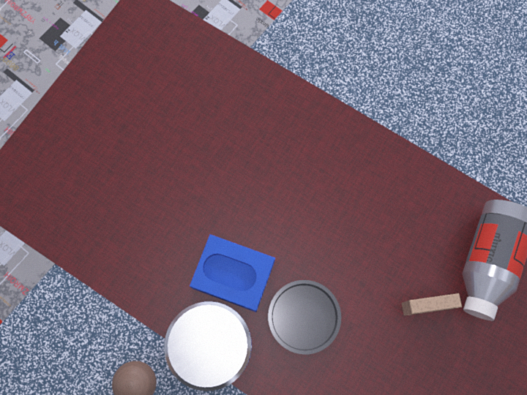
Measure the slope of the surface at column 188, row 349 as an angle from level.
approximately 0°
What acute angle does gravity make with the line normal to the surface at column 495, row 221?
approximately 43°
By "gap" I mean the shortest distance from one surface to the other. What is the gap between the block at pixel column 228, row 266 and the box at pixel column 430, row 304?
approximately 14 cm
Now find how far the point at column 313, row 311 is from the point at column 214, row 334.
approximately 11 cm
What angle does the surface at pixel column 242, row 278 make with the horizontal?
approximately 0°
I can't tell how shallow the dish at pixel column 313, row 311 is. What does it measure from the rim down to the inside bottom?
approximately 1 cm
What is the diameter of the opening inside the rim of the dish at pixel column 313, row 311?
approximately 7 cm
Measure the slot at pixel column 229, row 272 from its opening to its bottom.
approximately 1 cm
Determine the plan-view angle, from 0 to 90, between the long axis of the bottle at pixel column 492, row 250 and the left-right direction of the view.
approximately 68°
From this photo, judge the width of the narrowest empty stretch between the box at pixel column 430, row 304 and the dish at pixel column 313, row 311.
approximately 7 cm
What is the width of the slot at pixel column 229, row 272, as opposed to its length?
approximately 3 cm
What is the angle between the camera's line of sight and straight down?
approximately 14°
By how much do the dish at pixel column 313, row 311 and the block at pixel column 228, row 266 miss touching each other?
approximately 1 cm
